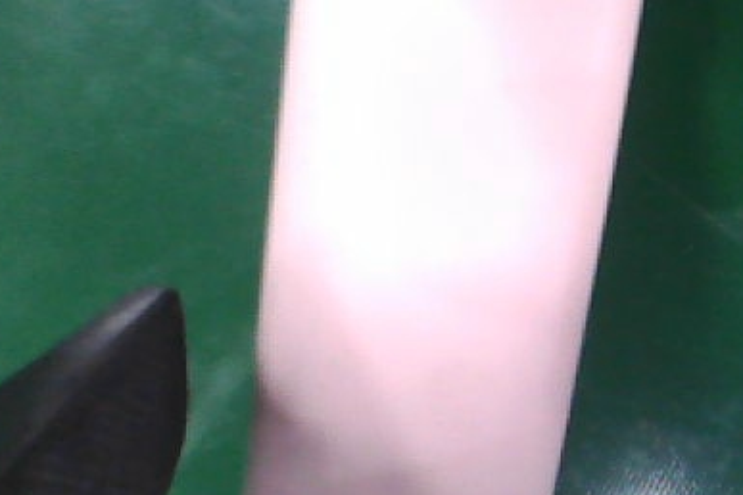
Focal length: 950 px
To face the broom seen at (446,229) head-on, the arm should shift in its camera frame up.
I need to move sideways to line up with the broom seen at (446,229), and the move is 5 millimeters to the left.
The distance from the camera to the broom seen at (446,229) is 105 millimeters.
